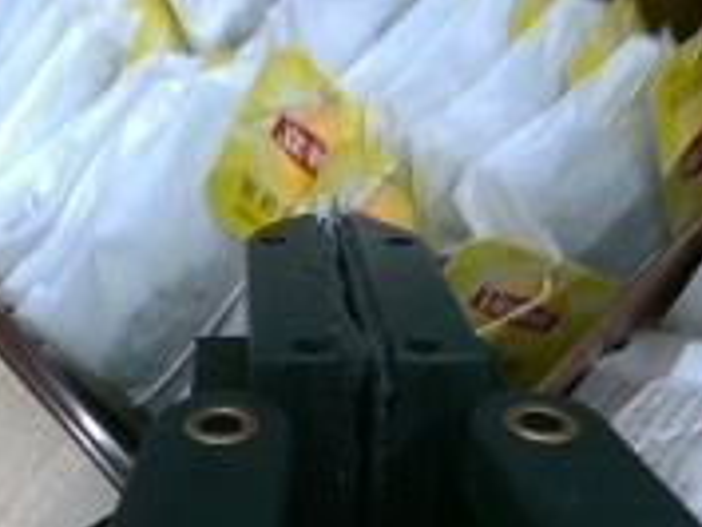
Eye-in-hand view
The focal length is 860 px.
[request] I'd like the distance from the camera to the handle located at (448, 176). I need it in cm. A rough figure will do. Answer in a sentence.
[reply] I can't answer that: there isn't a handle in the photo.
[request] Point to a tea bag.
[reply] (303, 152)
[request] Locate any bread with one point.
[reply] No bread in view, so I can't say.
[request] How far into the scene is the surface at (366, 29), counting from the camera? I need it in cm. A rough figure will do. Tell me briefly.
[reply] Close to 15 centimeters.
